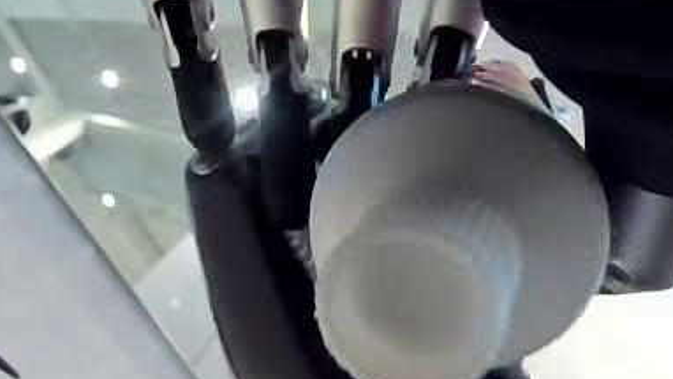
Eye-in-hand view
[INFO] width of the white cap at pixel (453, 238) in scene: 4 centimetres
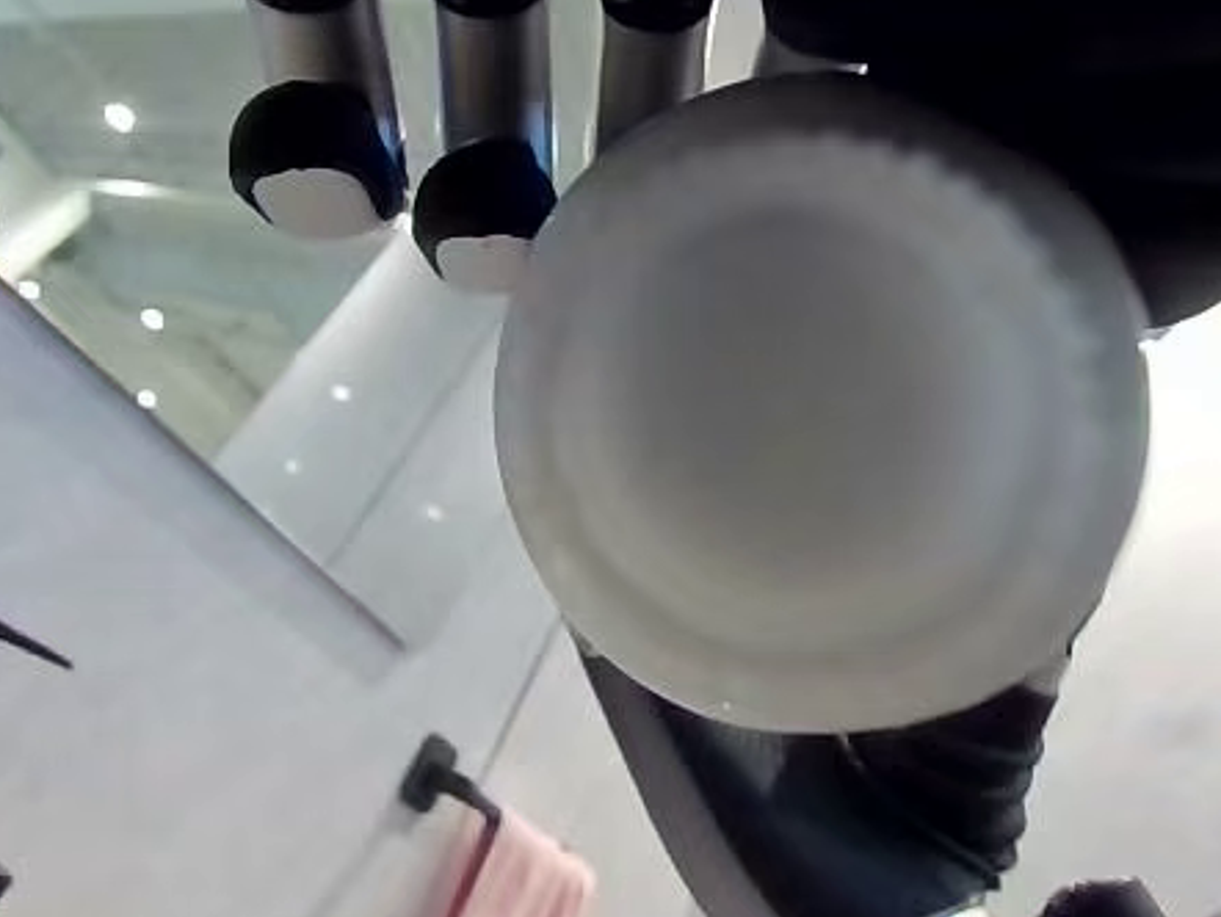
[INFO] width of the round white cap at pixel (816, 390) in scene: 6 centimetres
